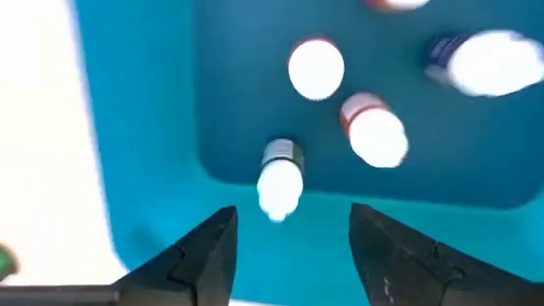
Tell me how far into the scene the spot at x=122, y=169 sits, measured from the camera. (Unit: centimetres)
It's about 10.7 centimetres away.
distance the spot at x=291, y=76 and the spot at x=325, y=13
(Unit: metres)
That's roughly 0.046 metres.
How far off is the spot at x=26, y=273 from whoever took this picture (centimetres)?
The camera is 21.5 centimetres from the spot at x=26, y=273.
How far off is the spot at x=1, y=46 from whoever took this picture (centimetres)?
It's roughly 15.0 centimetres from the lens.
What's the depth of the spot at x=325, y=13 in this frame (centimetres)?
I'd say 13.1 centimetres.
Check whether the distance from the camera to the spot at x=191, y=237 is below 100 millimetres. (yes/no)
Yes
